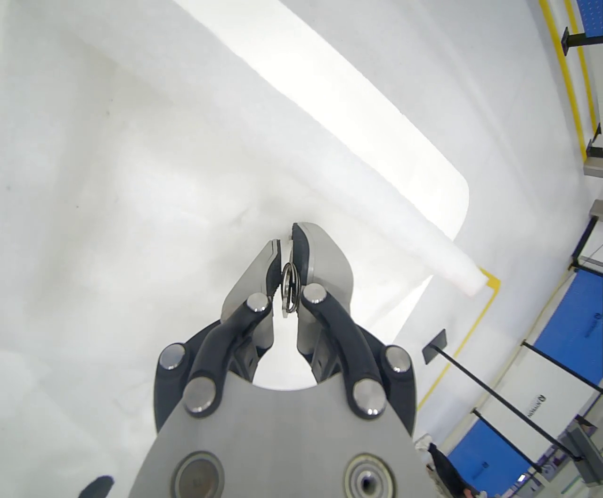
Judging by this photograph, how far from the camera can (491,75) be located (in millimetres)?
1055

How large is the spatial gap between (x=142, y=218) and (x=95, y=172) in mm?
33

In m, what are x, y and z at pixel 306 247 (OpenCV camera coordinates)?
(0.006, 0.003, 0.105)

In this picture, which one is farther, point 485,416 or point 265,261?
point 485,416

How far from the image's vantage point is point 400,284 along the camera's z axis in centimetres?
26.8

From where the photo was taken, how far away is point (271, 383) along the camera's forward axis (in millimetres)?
242

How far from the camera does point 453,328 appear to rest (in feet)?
6.115

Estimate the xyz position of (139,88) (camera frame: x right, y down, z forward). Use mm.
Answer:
(-83, -84, 118)

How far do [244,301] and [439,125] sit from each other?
1307mm

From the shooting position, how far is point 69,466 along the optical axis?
18.3 cm

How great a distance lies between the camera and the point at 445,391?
235.2 centimetres

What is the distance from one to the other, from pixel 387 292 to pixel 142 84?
0.283 meters

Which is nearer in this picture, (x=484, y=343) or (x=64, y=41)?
(x=64, y=41)

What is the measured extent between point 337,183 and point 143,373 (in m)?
0.223

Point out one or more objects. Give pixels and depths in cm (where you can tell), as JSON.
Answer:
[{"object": "white foam tray", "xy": [339, 176], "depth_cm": 18.2}, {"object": "key", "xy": [285, 302]}]

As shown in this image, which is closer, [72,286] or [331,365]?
[331,365]

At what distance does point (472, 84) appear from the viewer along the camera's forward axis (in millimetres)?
1025

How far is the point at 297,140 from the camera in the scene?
0.160 metres
